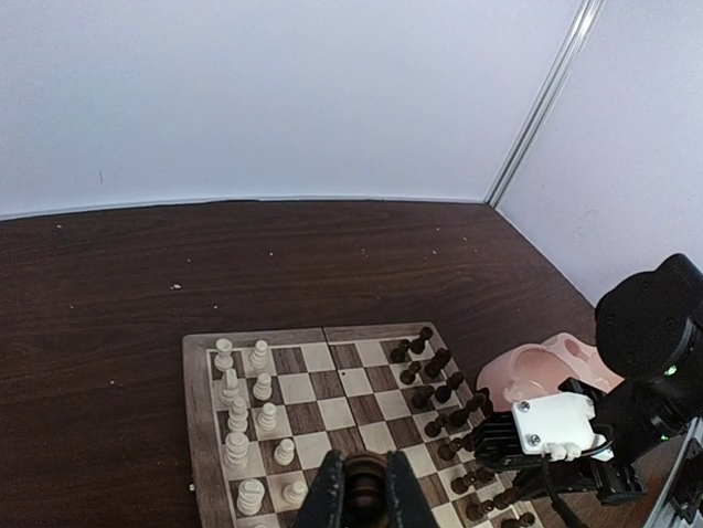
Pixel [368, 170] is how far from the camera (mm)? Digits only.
695

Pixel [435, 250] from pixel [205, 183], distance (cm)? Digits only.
39.9

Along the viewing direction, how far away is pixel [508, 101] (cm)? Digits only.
73.3

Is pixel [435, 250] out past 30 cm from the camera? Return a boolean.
true

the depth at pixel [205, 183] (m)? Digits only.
0.553

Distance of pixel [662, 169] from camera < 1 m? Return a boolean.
true

